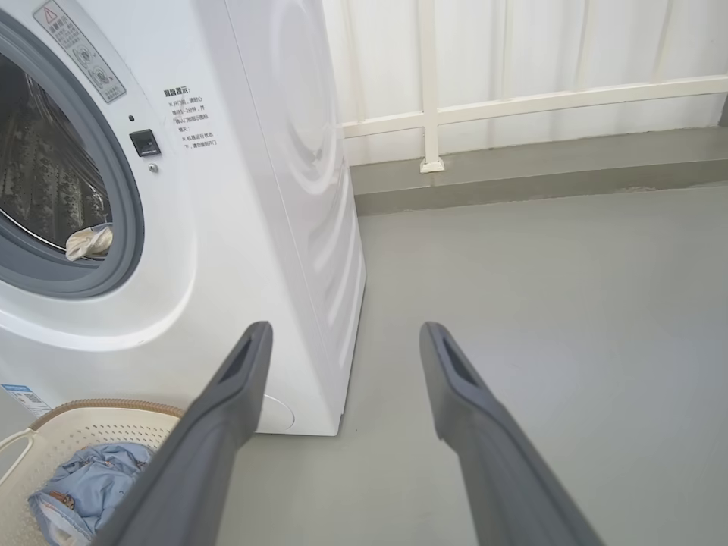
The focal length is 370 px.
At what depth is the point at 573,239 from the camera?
0.858 metres

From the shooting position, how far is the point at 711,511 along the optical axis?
410 millimetres

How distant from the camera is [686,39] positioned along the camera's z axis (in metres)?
0.880

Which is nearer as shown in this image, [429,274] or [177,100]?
[177,100]

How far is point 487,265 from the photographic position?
0.831 metres

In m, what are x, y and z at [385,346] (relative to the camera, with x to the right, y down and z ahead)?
(0.039, 0.133, 0.674)

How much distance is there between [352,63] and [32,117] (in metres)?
0.718

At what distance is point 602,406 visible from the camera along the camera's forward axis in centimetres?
53.0

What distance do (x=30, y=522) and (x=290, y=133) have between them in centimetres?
60.3

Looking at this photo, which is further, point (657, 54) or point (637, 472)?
point (657, 54)

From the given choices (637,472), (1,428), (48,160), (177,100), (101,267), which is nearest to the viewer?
(177,100)

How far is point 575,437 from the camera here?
501 millimetres

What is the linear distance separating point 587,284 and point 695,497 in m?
0.387

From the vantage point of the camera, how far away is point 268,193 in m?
0.331

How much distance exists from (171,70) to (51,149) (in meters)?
0.460

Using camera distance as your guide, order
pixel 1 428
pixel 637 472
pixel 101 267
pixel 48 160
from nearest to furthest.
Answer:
pixel 101 267 → pixel 637 472 → pixel 48 160 → pixel 1 428

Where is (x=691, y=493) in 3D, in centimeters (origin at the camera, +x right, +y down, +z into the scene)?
(36.8, 24.7, 42.8)

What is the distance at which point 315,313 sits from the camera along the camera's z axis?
1.497 feet

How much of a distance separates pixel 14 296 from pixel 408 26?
986 millimetres

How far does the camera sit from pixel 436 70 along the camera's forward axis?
949 millimetres

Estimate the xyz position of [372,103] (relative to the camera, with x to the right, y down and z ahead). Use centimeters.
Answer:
(2.5, -47.1, 103.9)

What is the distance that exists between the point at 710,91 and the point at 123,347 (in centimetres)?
131.2

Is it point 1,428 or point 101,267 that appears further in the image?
point 1,428
